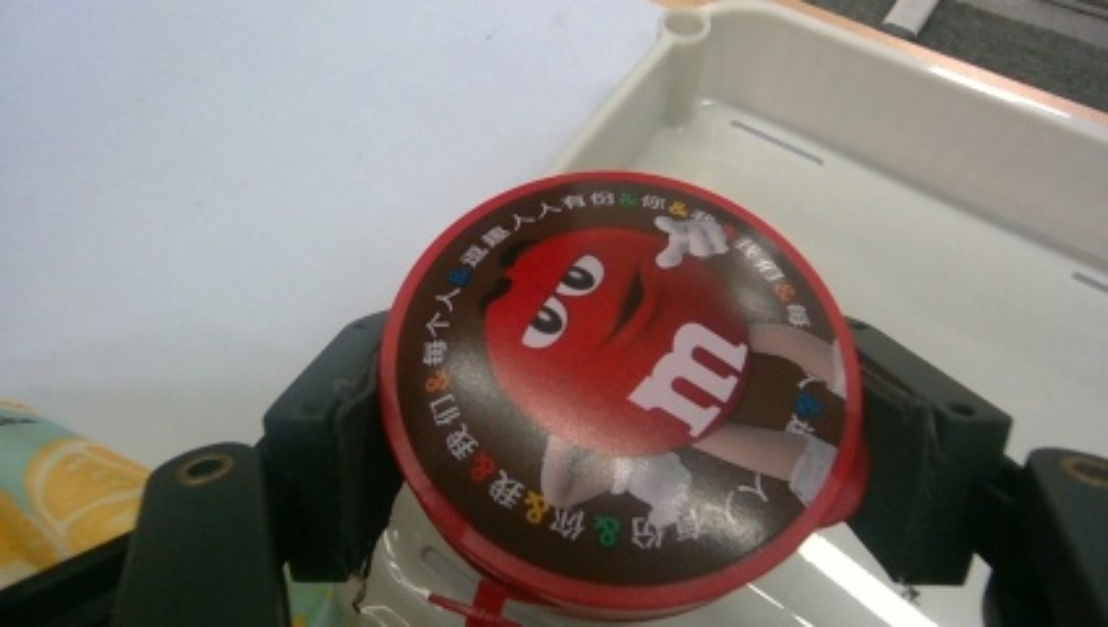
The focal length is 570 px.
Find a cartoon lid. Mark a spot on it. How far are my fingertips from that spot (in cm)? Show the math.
Where the fingertips would meet: pixel (597, 346), depth ≈ 11.2 cm
Cartoon lid: pixel (620, 390), depth ≈ 7.6 cm
Ahead = object depth − fingertip depth = 7.6 − 11.2 = -3.6 cm
Right of the fingertips ≈ 0.0 cm
Down from the fingertips ≈ 0.4 cm
Straight-line distance = √(ahead² + right² + down²) = √((-3.6)² + 0.0² + 0.4²) = 3.6 cm
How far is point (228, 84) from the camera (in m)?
0.227
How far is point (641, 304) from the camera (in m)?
0.082
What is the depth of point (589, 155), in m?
0.166
